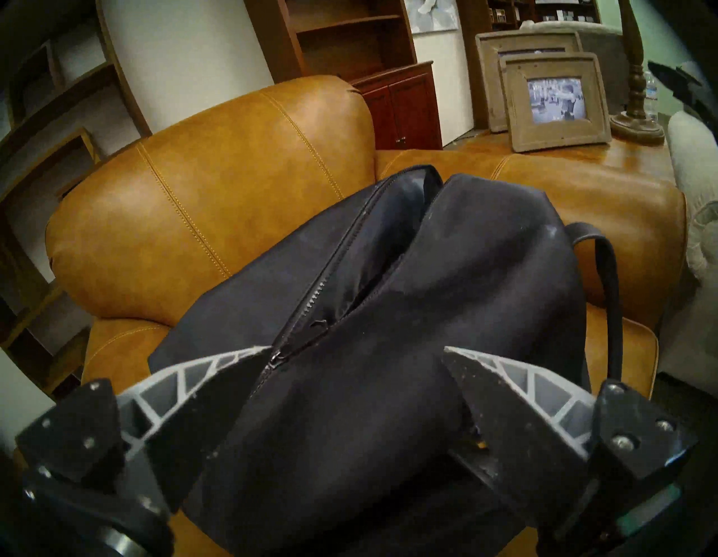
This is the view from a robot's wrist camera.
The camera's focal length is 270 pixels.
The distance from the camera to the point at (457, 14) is 2.1 meters.
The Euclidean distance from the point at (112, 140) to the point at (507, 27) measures 3.7 meters.
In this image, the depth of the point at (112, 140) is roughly 1.0 meters.
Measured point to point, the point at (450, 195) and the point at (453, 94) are 2.9 meters apart.
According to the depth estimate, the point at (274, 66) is 1.3 meters from the camera.
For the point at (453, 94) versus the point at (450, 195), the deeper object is the point at (453, 94).
